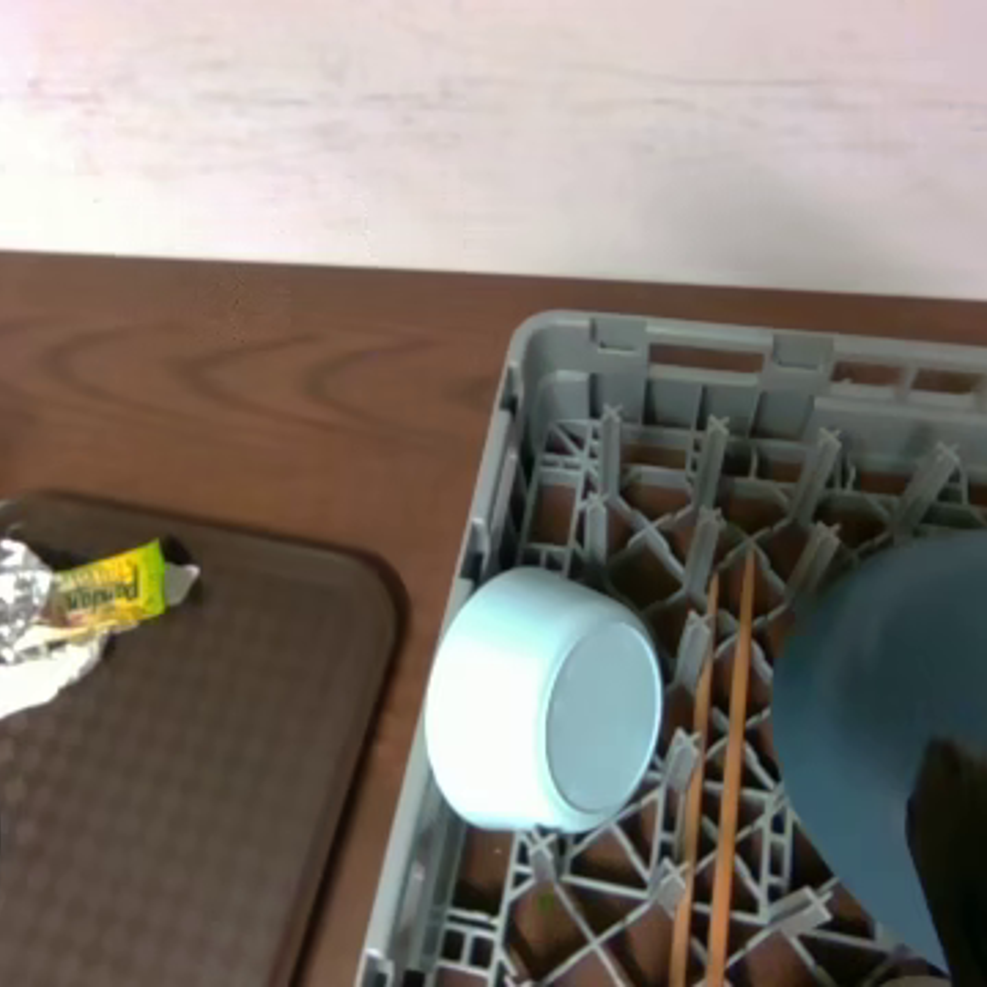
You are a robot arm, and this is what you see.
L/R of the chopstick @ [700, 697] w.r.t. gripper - Right.
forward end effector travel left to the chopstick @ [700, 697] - 29.2 cm.
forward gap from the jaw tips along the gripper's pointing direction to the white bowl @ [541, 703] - 21.3 cm.
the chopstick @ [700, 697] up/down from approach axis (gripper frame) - Down: 20.9 cm.
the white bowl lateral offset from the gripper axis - Right: 3.2 cm.
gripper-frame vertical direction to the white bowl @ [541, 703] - Down.
